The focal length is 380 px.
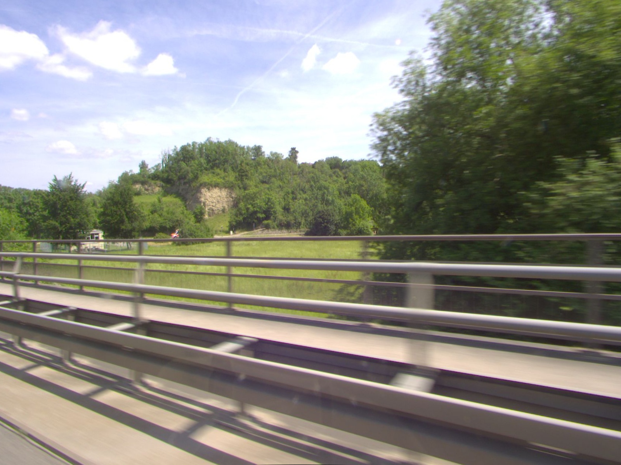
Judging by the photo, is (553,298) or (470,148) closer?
(553,298)

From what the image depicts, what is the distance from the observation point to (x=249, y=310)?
81.7 ft

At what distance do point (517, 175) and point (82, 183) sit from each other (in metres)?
70.6

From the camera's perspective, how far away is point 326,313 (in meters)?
24.8

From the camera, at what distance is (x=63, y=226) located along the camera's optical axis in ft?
201

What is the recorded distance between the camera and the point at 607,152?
889cm

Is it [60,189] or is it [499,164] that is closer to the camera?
[499,164]

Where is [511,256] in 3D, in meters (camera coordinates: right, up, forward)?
(4.72, -0.56, 9.12)

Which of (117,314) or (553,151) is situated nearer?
(117,314)

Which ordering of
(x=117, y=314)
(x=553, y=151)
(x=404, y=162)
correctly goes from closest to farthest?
(x=117, y=314), (x=553, y=151), (x=404, y=162)

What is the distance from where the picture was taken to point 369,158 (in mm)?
15032

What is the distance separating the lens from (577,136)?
407 inches

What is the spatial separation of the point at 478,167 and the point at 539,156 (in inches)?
59.4

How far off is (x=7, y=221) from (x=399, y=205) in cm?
2559

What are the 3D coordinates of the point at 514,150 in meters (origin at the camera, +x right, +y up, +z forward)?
(5.28, 2.03, 10.09)

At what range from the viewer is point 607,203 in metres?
7.00

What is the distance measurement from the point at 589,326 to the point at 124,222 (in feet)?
255

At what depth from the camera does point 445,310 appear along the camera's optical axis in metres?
9.87

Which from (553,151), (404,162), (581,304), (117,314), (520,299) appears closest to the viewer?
(117,314)

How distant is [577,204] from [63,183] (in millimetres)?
73455

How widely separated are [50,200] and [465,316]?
233ft

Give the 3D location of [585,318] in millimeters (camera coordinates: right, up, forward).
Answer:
(5075, -1539, 7194)

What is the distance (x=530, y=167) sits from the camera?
9.86 metres
